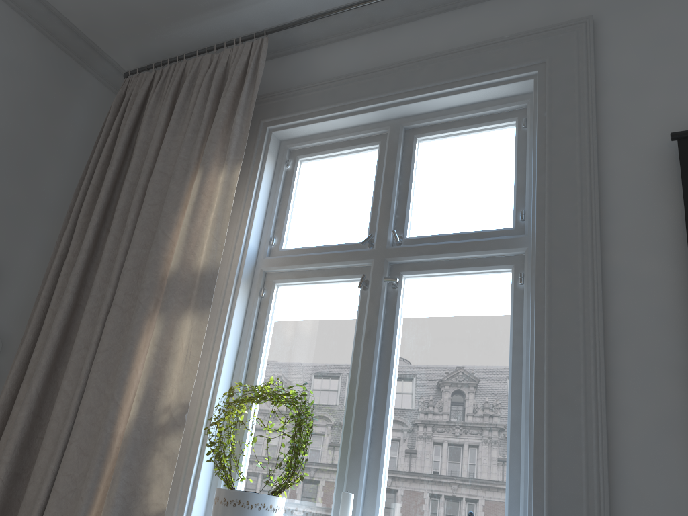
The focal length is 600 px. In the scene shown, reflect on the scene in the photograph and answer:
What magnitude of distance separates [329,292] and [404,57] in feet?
3.11

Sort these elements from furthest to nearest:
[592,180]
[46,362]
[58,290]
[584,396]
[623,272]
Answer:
[58,290] → [46,362] → [592,180] → [623,272] → [584,396]

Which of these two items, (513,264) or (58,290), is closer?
(513,264)

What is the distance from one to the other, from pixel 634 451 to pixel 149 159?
193 cm

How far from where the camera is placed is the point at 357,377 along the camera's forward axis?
192 cm

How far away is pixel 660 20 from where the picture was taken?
1.85 meters

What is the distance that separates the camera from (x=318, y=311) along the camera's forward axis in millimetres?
2145

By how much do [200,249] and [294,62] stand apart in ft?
3.30

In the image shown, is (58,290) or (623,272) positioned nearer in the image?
(623,272)

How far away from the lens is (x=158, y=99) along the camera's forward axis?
8.34 feet

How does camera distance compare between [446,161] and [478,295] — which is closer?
[478,295]

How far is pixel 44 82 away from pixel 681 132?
8.35 ft

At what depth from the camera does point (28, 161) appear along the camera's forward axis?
259 centimetres

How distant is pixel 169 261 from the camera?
2.07 m

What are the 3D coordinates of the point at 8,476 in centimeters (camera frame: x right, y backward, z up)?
(-108, -192, -67)

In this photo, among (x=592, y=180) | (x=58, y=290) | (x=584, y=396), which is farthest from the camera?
(x=58, y=290)

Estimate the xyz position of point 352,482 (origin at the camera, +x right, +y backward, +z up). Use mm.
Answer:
(25, -1780, -637)

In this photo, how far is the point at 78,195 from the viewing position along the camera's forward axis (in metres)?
2.45

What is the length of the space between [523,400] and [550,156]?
2.40 ft

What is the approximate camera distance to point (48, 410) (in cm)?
208

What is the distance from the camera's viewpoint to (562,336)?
1580mm

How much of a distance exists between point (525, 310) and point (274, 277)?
0.96m

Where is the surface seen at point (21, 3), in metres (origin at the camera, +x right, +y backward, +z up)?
(-1.38, -2.55, 1.14)
